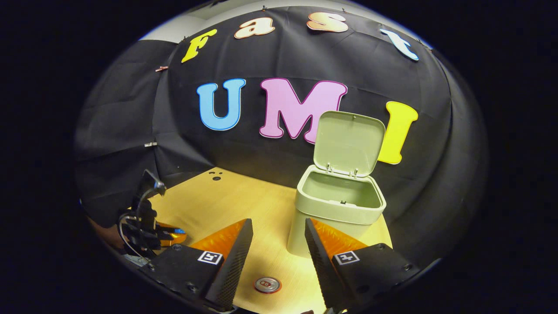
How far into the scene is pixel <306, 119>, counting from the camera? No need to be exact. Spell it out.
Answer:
five hundred twenty-two millimetres
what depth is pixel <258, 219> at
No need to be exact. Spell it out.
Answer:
four hundred ninety-five millimetres
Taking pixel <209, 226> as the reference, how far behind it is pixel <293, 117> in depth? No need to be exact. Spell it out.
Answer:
one hundred twenty-two millimetres
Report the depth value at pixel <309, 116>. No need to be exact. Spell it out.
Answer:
five hundred thirteen millimetres
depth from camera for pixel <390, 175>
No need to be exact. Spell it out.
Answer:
four hundred ninety-four millimetres
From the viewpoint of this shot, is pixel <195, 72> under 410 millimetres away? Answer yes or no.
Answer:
no
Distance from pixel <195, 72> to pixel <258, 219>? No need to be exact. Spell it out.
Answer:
nine hundred twenty-nine millimetres
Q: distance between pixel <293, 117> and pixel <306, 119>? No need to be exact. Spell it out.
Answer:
fifty-four millimetres
